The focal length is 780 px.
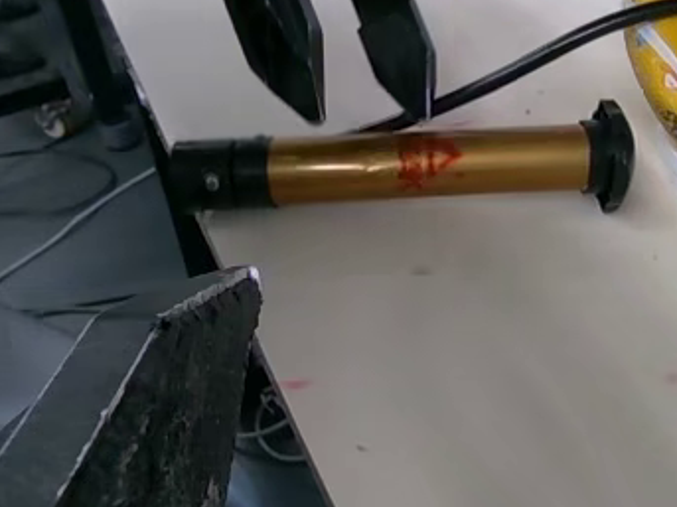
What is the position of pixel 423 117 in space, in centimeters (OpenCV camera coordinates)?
(3.8, -6.1, 34.4)

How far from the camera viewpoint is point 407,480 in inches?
9.61

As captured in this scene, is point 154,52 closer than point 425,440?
No

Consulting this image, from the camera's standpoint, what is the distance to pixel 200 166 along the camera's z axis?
340mm

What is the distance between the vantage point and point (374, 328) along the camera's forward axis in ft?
0.952

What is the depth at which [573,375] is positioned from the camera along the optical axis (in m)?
0.262

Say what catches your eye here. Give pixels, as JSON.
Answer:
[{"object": "black hose", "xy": [551, 48]}]

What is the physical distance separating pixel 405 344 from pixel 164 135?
183 mm

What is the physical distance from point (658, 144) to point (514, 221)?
9.1 cm

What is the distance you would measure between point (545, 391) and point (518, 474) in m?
0.034

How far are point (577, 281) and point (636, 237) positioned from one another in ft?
0.124

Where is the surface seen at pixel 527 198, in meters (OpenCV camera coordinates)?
(0.083, -0.024, 0.334)

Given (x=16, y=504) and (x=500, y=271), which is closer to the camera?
(x=16, y=504)

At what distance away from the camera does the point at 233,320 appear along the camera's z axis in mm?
98

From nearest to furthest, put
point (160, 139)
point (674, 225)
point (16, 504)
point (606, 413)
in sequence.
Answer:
point (16, 504)
point (606, 413)
point (674, 225)
point (160, 139)

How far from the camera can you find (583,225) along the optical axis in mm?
318

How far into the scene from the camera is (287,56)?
29.3 cm

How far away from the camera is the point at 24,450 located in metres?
0.066
